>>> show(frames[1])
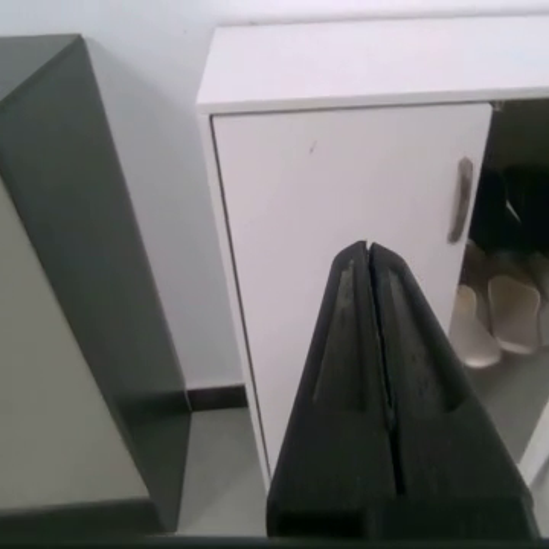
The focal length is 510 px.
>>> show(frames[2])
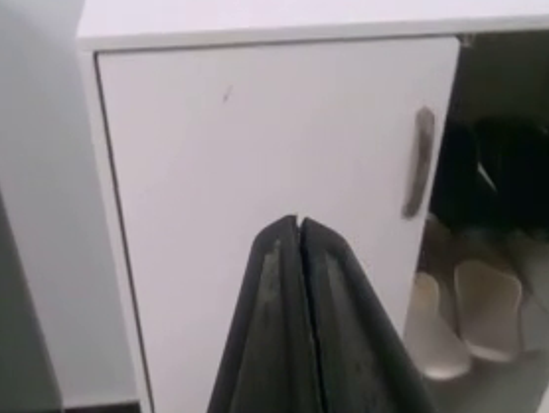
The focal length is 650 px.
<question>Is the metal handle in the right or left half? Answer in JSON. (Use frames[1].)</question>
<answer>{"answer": "right"}</answer>
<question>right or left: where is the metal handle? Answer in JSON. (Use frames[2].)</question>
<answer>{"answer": "right"}</answer>
